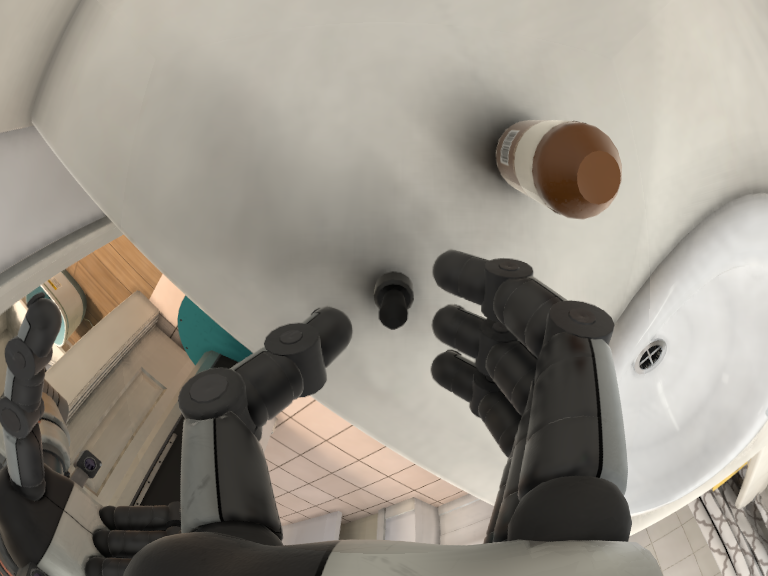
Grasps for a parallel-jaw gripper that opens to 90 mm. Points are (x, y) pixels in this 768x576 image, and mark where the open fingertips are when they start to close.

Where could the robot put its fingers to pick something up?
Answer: [[387, 242], [400, 333]]

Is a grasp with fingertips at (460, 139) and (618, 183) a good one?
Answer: Yes

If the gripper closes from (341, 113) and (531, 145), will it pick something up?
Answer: No

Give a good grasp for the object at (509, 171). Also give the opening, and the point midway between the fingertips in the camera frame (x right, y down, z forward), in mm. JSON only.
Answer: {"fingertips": [[519, 255], [573, 67]], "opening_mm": 76, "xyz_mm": [60, -46, 107]}

